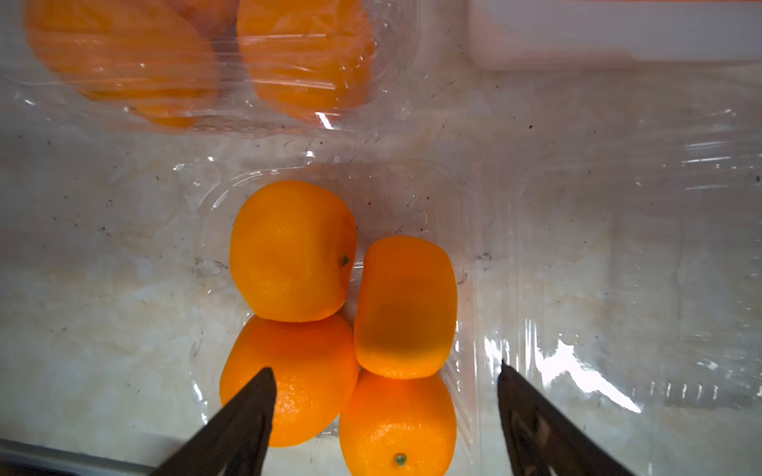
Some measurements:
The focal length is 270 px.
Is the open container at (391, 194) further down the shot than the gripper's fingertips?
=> No.
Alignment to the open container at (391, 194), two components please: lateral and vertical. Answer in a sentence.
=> Move 0.5 centimetres to the right and 2.5 centimetres up to align with the open container at (391, 194).
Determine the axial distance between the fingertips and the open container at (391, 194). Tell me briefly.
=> 12.6 centimetres ahead.
